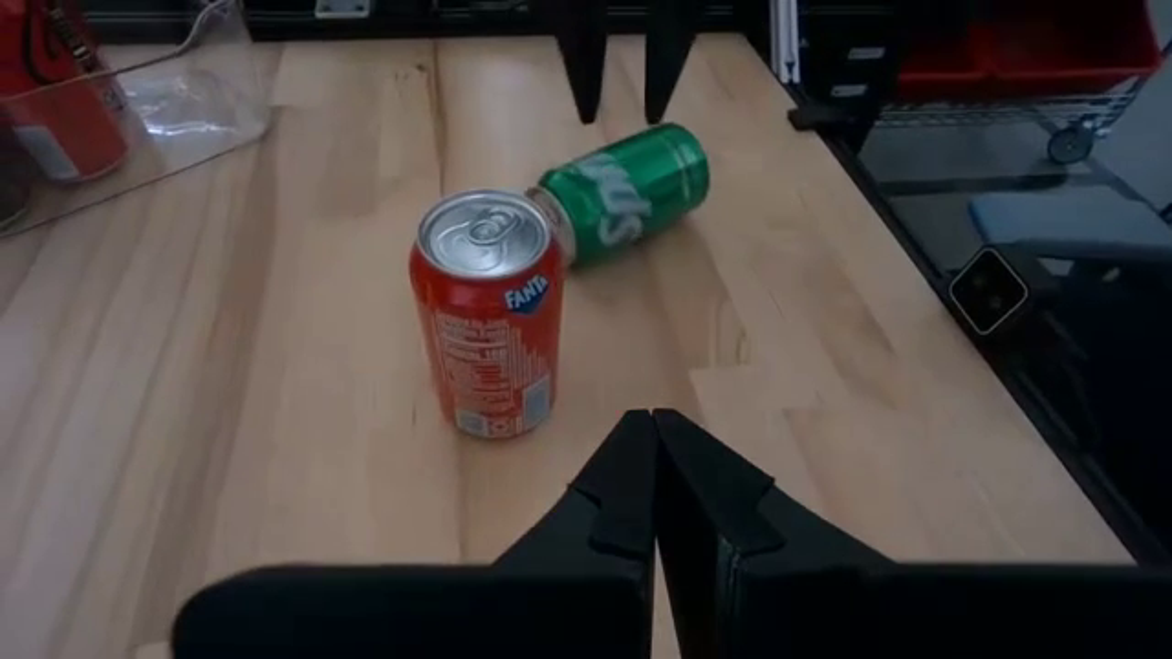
> If they were matching objects, which would take up more pixels in this wrist-camera shot, the red can @ (486, 255) or the green can @ (612, 198)?
[1] the green can [2] the red can
2
> If the arm drove the camera straight at either of the green can @ (612, 198) or the red can @ (486, 255) at the same speed, which would leave more time to stop before impact?
[1] the red can [2] the green can
2
